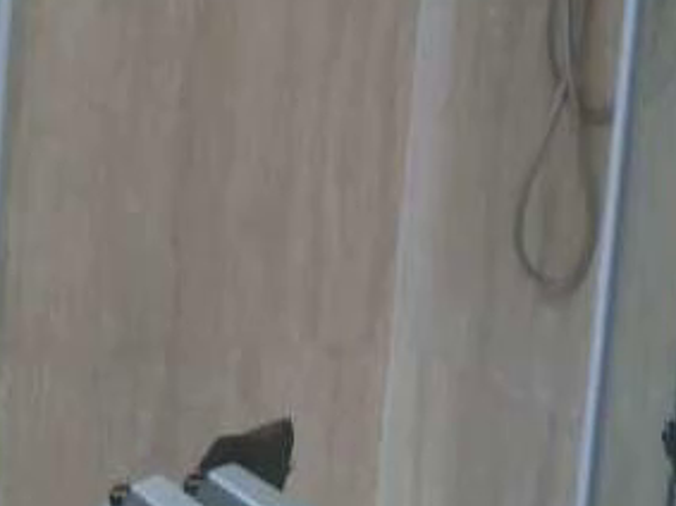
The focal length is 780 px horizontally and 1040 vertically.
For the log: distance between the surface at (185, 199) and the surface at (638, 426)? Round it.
Somewhere around 75 cm.

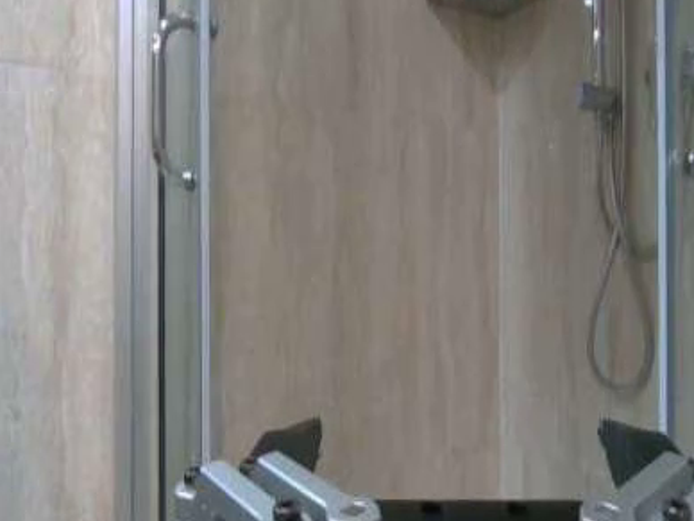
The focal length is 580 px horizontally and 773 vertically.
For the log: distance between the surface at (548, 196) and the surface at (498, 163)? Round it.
Somewhere around 20 cm.

